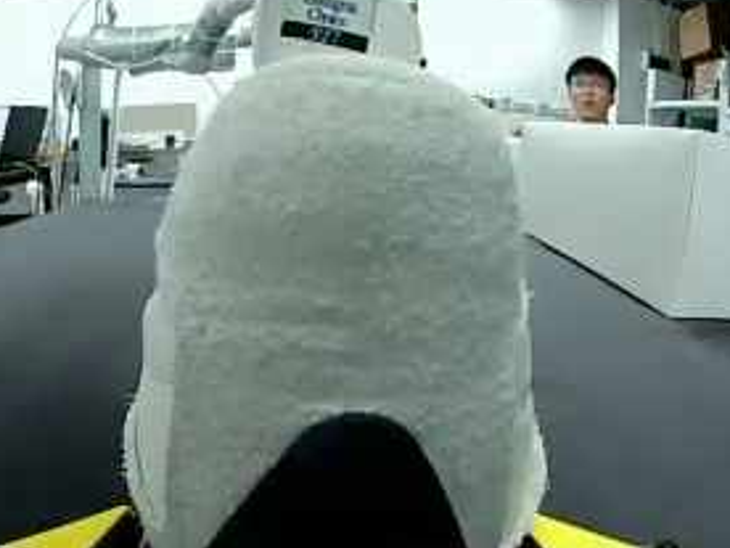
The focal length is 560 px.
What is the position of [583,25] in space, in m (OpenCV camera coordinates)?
(2.007, -2.275, 4.438)

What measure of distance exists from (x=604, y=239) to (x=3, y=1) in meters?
5.755

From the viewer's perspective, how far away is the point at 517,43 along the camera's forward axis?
443.6cm

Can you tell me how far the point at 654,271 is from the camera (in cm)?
40.1

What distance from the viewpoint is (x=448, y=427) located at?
0.077 metres

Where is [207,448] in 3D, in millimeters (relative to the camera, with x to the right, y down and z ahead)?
(-22, 25, 73)

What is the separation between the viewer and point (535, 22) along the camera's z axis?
4.413 m

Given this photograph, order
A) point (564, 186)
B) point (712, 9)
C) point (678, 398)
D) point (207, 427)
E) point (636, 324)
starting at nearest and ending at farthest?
point (207, 427) < point (678, 398) < point (636, 324) < point (564, 186) < point (712, 9)

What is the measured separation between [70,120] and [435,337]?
85.86 inches

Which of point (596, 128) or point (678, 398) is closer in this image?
point (678, 398)

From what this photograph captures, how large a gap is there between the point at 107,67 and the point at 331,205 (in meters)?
1.936

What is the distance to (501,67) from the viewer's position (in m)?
4.461

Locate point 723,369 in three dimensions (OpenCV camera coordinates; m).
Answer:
(0.220, 0.053, 0.285)

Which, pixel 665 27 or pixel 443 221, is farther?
pixel 665 27

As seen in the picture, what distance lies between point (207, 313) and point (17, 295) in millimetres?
347

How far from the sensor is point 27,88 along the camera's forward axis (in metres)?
4.290

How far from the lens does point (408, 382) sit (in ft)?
0.248

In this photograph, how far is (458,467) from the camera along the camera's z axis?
7.8 cm

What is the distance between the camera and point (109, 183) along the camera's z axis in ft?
6.755

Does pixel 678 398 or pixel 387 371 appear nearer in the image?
pixel 387 371

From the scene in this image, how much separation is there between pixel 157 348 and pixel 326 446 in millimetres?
32

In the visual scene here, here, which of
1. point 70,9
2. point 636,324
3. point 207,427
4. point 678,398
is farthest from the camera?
point 70,9

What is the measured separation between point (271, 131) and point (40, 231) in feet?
2.066
